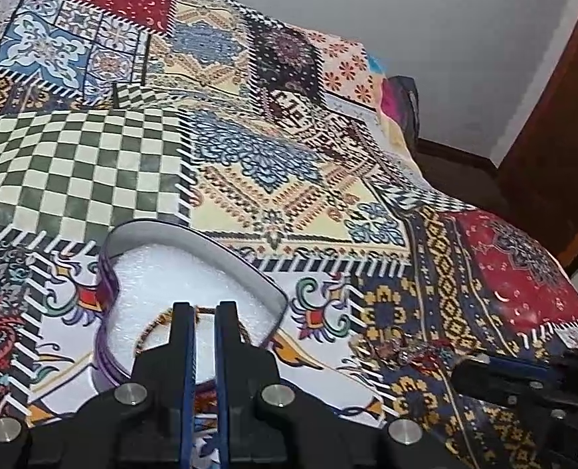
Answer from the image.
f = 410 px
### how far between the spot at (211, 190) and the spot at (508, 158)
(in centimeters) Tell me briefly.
~225.4 cm

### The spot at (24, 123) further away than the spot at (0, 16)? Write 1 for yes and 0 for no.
0

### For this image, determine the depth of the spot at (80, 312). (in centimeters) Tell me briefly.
About 19.0 cm.

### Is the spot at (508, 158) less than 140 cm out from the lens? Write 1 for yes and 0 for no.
0

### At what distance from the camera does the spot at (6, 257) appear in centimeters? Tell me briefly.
Its depth is about 18.5 cm.

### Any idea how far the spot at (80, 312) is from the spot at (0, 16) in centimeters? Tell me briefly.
About 51.1 cm, straight-line.

